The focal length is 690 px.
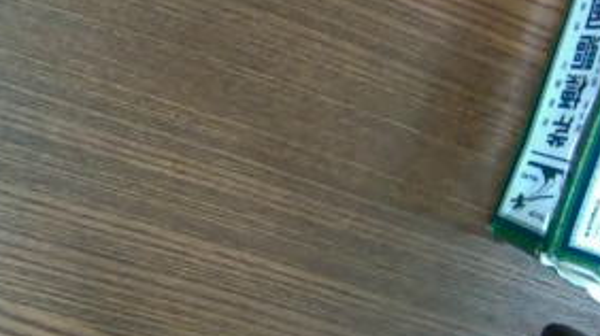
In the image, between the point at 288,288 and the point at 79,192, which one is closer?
the point at 79,192

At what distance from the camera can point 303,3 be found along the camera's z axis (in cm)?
19.3

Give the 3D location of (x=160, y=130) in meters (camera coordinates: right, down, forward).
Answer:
(-0.039, -0.010, 0.189)

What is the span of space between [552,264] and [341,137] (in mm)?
63

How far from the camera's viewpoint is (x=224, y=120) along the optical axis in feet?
0.633

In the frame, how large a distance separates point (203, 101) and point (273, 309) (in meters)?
0.064

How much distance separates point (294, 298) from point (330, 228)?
0.076 feet

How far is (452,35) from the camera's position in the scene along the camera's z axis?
20.5 centimetres

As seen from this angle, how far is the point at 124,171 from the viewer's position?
18.8 cm

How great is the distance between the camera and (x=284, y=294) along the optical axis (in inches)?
8.12

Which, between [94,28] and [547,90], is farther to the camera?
[547,90]

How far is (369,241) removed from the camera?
0.689 feet

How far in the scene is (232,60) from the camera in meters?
0.191

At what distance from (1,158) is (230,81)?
6.7 cm

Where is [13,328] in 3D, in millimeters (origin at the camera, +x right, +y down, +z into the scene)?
(-81, 46, 188)

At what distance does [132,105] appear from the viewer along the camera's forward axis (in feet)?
0.609

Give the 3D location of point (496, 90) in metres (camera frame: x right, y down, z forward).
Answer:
(0.056, -0.023, 0.212)

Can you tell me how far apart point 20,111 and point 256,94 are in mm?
65

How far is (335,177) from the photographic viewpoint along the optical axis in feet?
0.669

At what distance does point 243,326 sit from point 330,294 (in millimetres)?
27

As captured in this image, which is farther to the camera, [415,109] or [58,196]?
[415,109]
